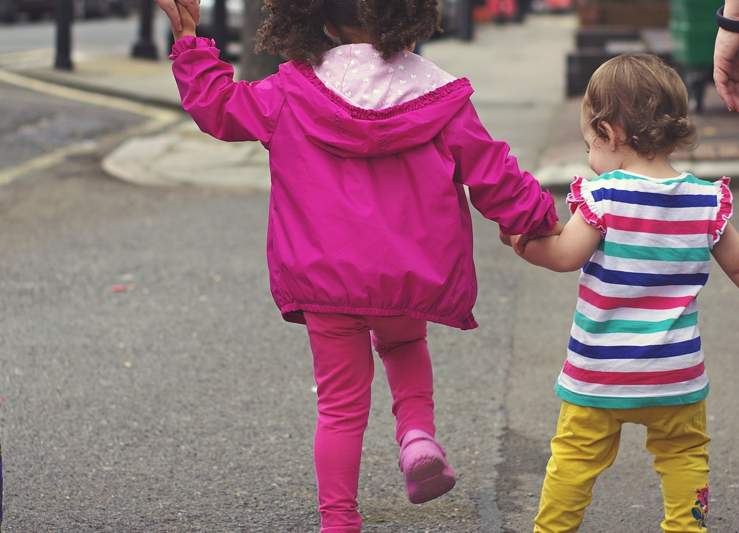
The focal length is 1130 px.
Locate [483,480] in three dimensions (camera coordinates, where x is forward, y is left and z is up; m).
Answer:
(3.07, -0.31, -0.58)

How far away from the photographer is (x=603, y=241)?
2388mm

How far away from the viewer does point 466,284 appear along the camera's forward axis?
2.40m

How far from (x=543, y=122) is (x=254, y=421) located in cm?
707

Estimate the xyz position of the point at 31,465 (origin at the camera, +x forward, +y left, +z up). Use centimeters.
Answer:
(316, 94, -55)

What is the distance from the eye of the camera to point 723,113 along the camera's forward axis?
9113 millimetres

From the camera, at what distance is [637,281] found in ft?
7.72

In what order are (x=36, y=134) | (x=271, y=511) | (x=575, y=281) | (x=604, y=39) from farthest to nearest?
(x=604, y=39)
(x=36, y=134)
(x=575, y=281)
(x=271, y=511)

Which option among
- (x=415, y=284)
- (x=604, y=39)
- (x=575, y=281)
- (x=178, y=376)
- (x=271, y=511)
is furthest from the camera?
(x=604, y=39)

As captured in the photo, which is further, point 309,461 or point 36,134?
point 36,134

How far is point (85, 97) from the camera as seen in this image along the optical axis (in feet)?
38.3

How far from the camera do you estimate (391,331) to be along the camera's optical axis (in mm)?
2465

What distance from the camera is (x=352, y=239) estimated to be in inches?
90.9

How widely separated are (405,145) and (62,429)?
1.70 m

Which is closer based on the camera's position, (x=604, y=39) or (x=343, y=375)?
(x=343, y=375)

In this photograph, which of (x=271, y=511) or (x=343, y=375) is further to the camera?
(x=271, y=511)

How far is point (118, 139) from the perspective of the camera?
956cm

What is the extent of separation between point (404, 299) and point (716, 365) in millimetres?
2156

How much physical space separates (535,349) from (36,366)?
183cm

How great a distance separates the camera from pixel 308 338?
4411 mm

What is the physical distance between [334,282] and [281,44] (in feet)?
1.69

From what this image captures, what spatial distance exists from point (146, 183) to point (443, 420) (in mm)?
4527

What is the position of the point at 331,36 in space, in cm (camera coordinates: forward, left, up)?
(249, 8, 51)
